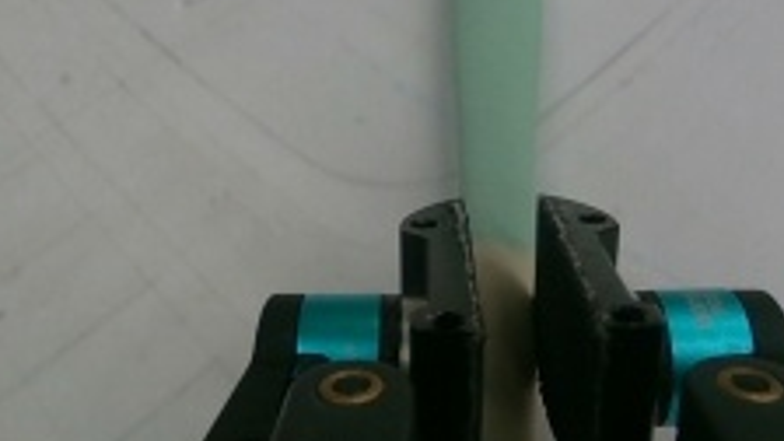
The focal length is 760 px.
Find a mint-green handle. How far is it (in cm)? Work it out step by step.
Position in the image: (498, 29)
Opposite edges: (456, 52), (537, 52)
Size in pixels = 537 − 456 = 81 px
Physical size ≈ 1.5 cm
Distance = focal length × physical size ÷ size in pixels = 760 × 1.5 ÷ 81 = 14.1 cm
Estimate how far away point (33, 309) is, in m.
0.118
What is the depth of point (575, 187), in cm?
12.0
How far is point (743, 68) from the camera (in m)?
0.134
